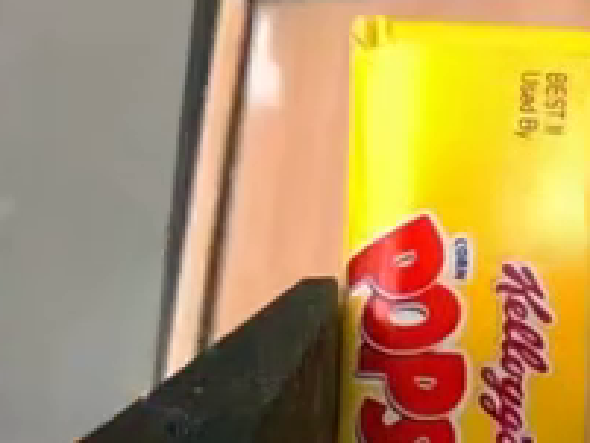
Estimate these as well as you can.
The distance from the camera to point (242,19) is 424 millimetres.
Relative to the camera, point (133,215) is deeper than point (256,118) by 1031 millimetres.
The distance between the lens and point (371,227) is 100 millimetres.
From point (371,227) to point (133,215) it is 1324 millimetres.
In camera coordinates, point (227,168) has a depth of 402 millimetres.
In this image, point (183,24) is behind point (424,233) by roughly 1351 millimetres.
